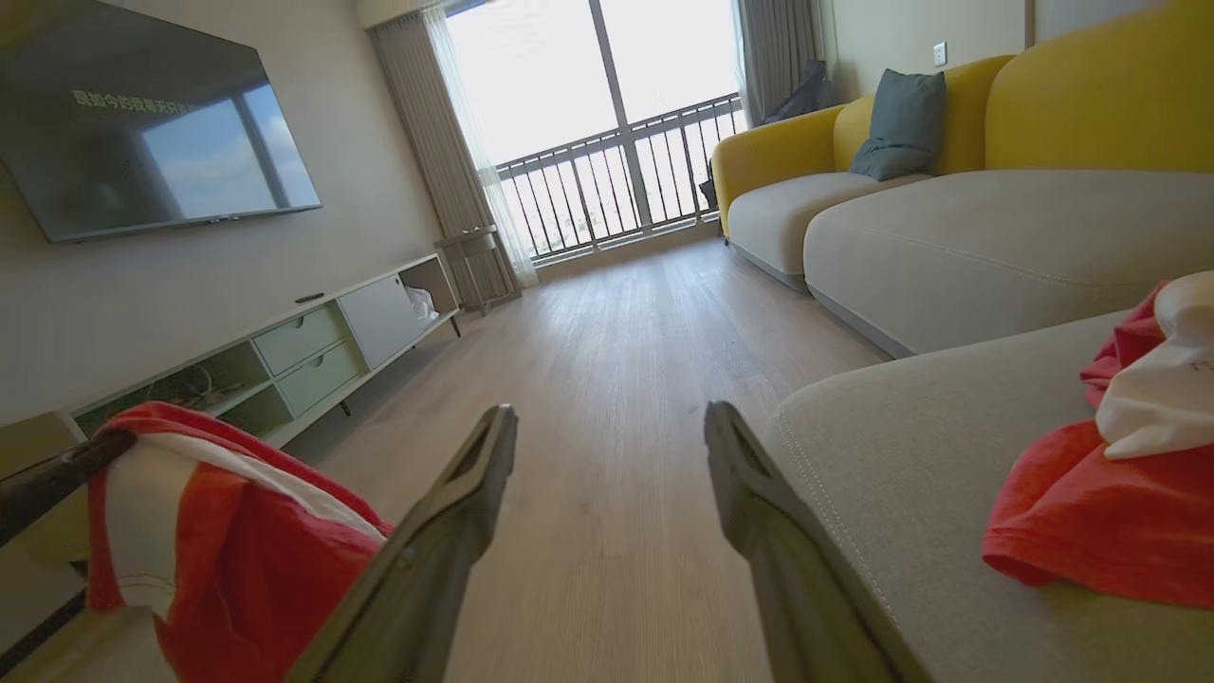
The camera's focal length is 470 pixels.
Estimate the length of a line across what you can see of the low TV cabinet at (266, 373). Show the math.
Real span ≈ 34.5 cm
Endpoints: (248, 332), (295, 437)
Span in the image = √((295 - 248)² + (437 - 332)²) = 115 px
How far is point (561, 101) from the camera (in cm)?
323.9
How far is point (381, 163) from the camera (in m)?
2.81
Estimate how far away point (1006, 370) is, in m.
0.39
